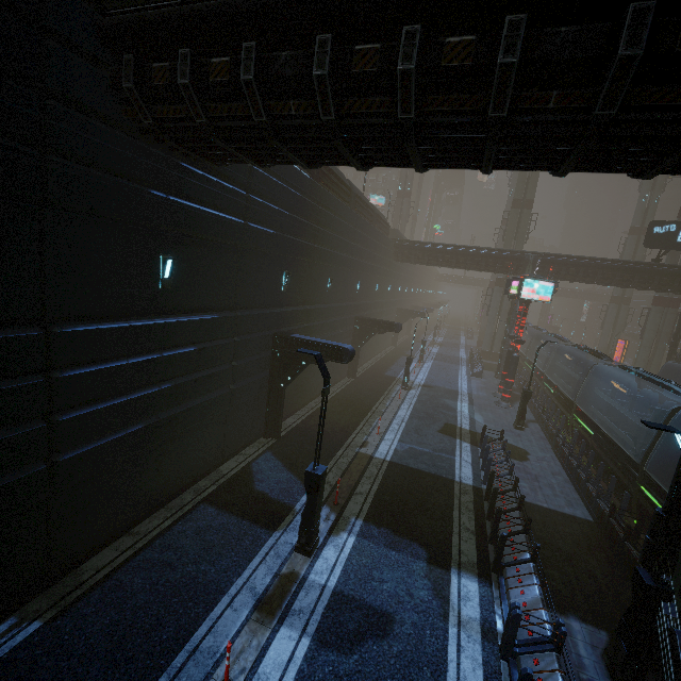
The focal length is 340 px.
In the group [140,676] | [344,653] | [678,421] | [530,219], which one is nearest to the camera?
[140,676]

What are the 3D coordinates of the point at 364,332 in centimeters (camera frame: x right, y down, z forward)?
(183, -61, 2597)

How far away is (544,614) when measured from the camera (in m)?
7.79

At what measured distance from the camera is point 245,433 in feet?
47.9

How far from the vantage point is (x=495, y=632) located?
798 cm

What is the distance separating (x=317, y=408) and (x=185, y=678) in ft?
45.9

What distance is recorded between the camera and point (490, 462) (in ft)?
45.8

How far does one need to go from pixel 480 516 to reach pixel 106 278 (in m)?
13.6

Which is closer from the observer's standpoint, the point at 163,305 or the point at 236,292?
the point at 163,305

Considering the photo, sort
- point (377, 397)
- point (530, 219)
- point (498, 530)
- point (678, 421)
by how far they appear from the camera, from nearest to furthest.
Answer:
point (498, 530)
point (678, 421)
point (377, 397)
point (530, 219)

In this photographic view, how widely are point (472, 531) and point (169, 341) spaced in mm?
11284

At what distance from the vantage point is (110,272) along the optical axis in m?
7.77

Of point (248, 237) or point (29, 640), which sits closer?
point (29, 640)

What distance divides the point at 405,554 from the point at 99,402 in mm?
9163

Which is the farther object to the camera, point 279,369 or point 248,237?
point 279,369

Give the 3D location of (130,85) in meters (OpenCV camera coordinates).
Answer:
(-3.99, -4.84, 6.46)

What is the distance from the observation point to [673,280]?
2758cm

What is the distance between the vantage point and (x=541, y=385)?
2895 cm

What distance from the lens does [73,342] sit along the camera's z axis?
7.10 meters

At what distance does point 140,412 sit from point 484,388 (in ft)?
88.2

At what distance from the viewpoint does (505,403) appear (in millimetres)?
24953

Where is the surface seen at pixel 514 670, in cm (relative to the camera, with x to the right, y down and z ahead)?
(360, 684, 705)

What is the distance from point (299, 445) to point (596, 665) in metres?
11.2
